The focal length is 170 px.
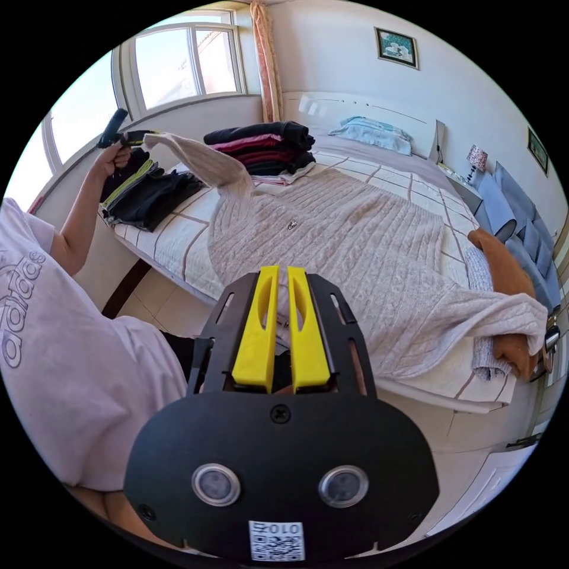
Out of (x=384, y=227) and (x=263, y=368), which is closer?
(x=263, y=368)

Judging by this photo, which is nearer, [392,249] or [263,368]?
[263,368]

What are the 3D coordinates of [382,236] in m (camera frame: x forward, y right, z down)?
(0.344, 0.230, -0.127)

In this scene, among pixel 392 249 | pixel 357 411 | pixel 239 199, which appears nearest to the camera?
pixel 357 411

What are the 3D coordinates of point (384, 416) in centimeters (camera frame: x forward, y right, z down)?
(4.1, 3.5, 4.4)

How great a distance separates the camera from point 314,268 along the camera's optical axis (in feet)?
1.011

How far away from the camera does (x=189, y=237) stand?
1.336ft

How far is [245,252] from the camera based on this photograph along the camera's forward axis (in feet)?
1.127

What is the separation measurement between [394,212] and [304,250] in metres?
0.330

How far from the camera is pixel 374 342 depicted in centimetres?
24.6

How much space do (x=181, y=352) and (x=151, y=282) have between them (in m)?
1.216

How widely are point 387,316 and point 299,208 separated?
333mm

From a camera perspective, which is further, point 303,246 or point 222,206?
point 222,206

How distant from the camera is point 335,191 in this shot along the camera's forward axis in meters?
0.463

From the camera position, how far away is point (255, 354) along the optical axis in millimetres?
67

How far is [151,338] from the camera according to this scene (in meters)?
0.261

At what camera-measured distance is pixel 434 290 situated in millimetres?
218

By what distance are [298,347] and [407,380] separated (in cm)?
31.9

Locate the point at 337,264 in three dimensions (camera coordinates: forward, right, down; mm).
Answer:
(309, 100, -51)

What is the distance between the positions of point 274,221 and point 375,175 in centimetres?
60.2

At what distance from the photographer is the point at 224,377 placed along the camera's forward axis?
0.058m

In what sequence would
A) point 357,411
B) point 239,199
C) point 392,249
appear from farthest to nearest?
point 239,199 > point 392,249 > point 357,411

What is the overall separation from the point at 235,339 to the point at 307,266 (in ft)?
0.847
